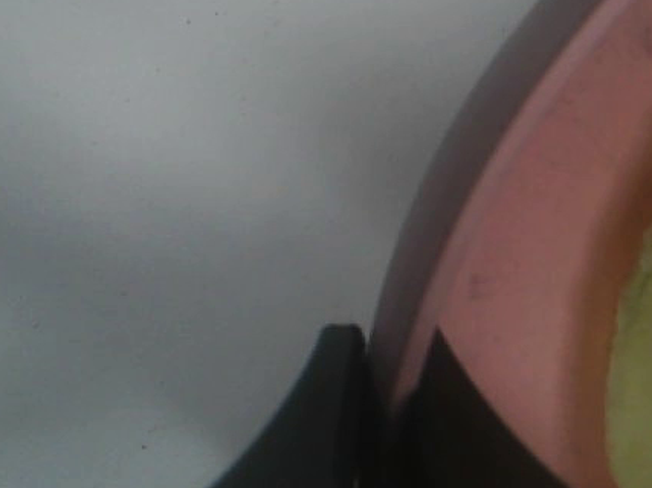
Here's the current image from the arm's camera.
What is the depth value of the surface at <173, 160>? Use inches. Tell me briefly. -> Measured from the camera, the surface at <173, 160> is 9.0 inches away.
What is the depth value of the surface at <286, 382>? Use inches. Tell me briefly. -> Measured from the camera, the surface at <286, 382> is 10.7 inches away.
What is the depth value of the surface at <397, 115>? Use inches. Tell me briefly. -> Measured from the camera, the surface at <397, 115> is 9.7 inches away.
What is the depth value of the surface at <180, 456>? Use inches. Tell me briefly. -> Measured from the camera, the surface at <180, 456> is 10.6 inches away.
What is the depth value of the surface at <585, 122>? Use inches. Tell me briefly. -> Measured from the camera, the surface at <585, 122> is 4.3 inches away.
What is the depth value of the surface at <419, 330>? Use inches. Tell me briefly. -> Measured from the camera, the surface at <419, 330> is 3.7 inches away.
